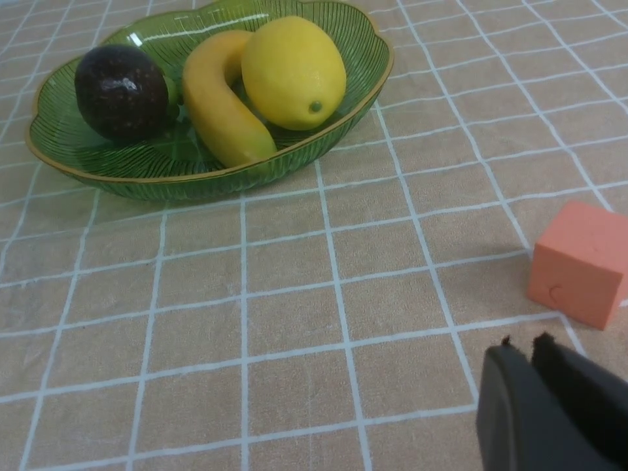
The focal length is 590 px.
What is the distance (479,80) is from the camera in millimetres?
424

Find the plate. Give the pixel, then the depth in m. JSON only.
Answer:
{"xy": [57, 157], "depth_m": 0.382}

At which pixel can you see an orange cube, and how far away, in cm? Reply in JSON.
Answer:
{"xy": [587, 261], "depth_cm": 24.3}

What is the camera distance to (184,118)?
1.444 feet

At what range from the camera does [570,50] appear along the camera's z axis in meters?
0.435

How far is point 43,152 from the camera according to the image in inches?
14.68

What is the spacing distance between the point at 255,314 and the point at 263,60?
0.547 ft

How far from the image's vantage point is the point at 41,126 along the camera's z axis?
397 millimetres

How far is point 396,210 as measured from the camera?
0.336 metres

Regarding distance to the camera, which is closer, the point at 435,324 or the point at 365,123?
the point at 435,324

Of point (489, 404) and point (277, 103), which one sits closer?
point (489, 404)

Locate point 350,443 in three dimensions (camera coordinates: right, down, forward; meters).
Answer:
(0.015, 0.083, 0.237)

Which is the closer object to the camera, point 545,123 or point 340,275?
point 340,275

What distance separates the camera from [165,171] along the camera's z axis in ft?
1.293

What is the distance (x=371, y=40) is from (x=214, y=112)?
12.4 centimetres

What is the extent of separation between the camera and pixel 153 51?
46.5 centimetres

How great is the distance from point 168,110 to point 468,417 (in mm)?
288

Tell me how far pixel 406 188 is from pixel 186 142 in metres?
0.163

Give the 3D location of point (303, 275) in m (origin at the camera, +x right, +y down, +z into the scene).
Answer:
(-0.006, 0.021, 0.308)
